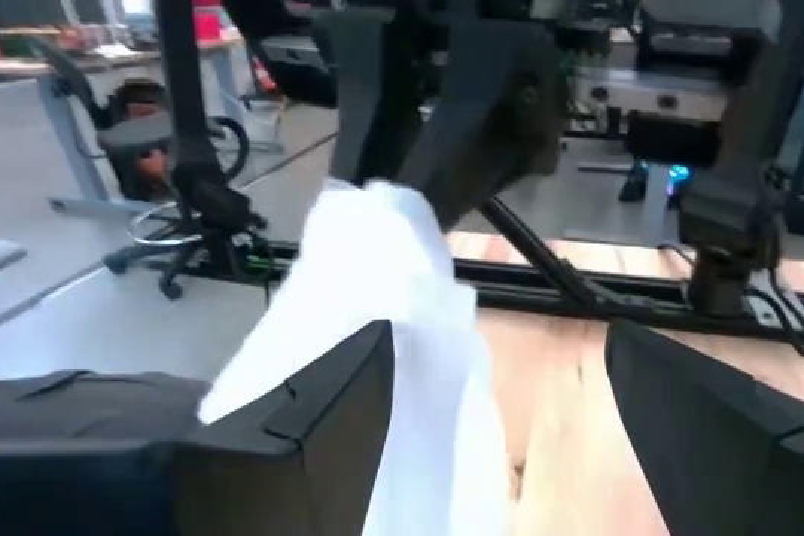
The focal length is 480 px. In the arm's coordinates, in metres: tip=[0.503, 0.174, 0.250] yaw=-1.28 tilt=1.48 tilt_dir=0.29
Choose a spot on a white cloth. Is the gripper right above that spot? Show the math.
White cloth: pixel (371, 273)
Where the gripper would land: below the picture
Gap right in the picture ≈ -0.031 m
Gap up in the picture ≈ 0.018 m
Picture right, in the arm's axes = (cos(yaw), sin(yaw)) = (cos(-1.28), sin(-1.28)) = (0.287, -0.958)
Picture up, in the arm's axes = (-sin(yaw), cos(yaw)) = (0.958, 0.287)
Move = gap right × picture right + gap up × picture up = -0.031 × (0.287, -0.958) + 0.018 × (0.958, 0.287) = (0.008, 0.035) m
New position = tip + move = (0.503, 0.174) + (0.008, 0.035) = (0.511, 0.209) m
Distance to move = √(0.008² + 0.035²) = 0.036 m
Lined up (within 0.02 m)? 0.036 ≥ 0.02, so no
